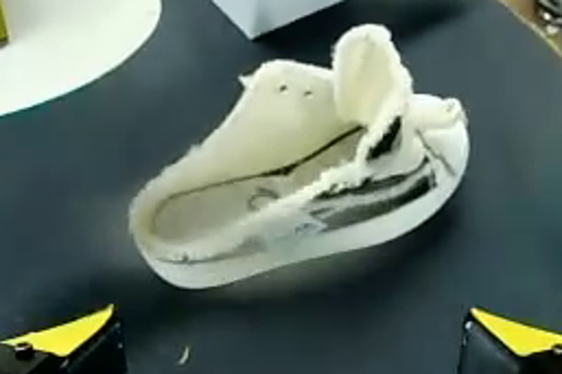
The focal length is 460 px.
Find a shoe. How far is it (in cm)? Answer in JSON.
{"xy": [278, 158], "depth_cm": 33.3}
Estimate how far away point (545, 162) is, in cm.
41.0
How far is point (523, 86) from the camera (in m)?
0.46
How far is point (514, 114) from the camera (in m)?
0.44
